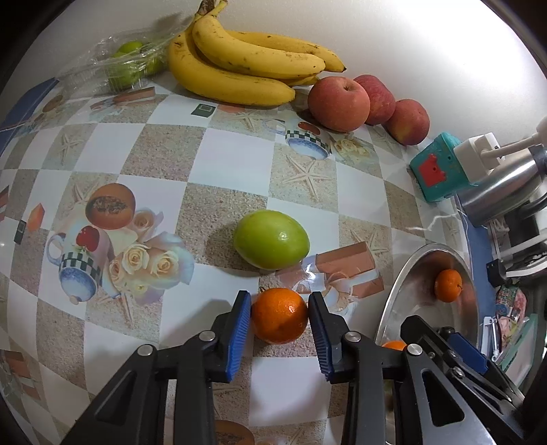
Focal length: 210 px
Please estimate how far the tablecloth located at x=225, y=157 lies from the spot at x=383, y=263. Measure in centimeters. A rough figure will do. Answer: 18 centimeters.
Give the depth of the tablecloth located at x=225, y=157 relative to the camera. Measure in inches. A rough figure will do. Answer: 7 inches.
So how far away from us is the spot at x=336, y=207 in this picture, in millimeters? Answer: 186 millimeters.
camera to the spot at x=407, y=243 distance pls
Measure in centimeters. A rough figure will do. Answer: 20 centimeters.
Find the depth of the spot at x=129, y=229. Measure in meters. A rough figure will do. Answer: 0.13 meters.
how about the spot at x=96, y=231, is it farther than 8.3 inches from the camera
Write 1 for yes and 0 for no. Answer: 0
